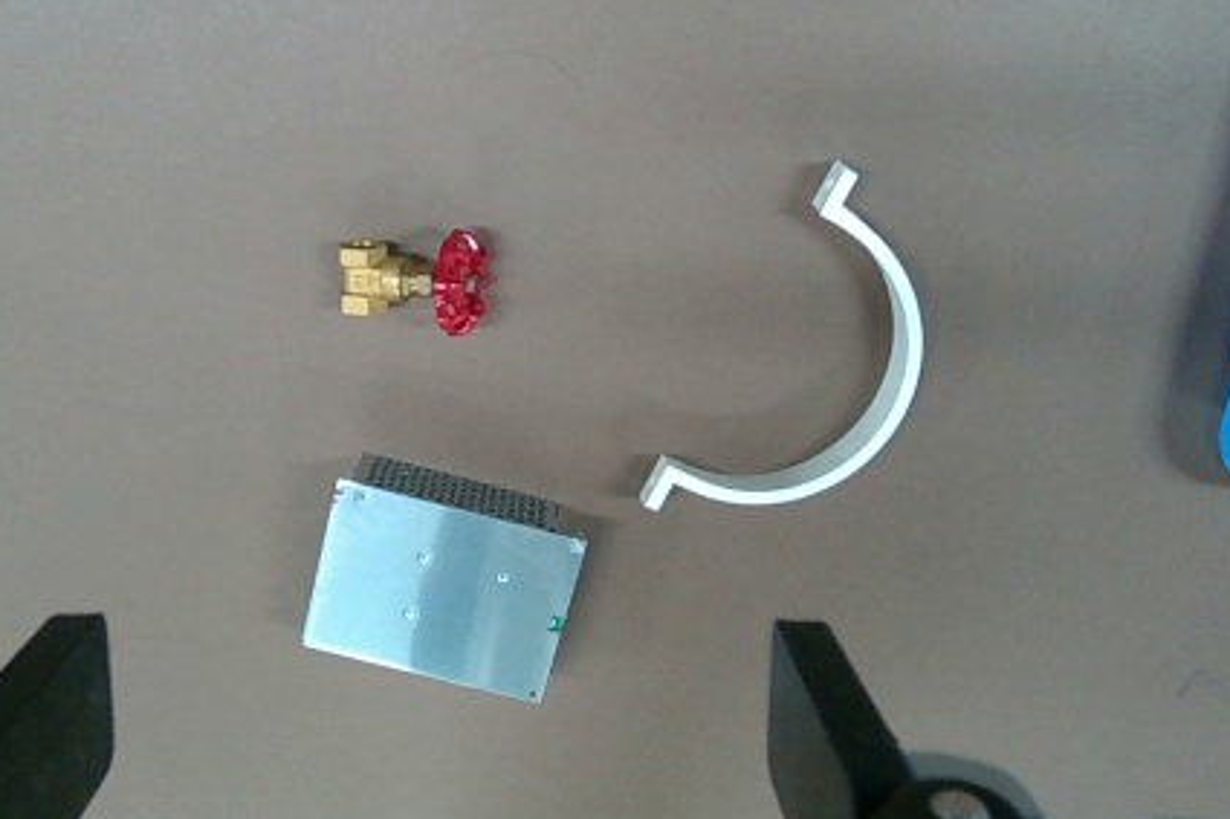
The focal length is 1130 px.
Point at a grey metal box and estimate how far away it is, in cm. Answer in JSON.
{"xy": [447, 577], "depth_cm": 57.2}
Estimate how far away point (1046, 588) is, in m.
0.597
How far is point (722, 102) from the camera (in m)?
0.551
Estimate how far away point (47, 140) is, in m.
0.571
